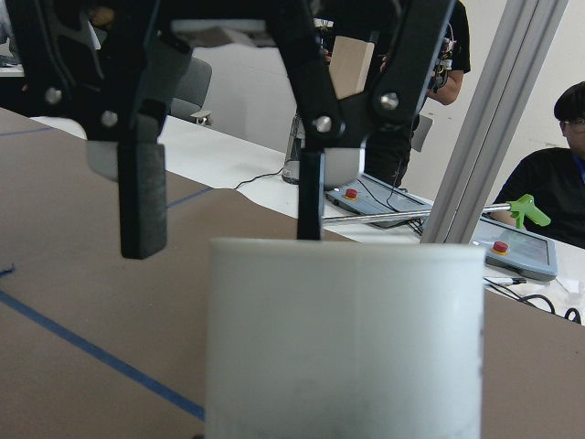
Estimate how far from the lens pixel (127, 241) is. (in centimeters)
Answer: 14.5 centimetres.
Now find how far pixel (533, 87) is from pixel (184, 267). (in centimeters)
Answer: 46.3 centimetres.
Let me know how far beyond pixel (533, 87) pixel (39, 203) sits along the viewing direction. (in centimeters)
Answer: 9.2 centimetres.
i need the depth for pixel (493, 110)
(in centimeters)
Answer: 51.2 centimetres.
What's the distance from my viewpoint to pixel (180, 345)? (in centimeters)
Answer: 39.3 centimetres.
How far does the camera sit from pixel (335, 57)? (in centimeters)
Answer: 119.6 centimetres.
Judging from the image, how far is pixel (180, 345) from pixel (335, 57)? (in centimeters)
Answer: 101.2 centimetres.
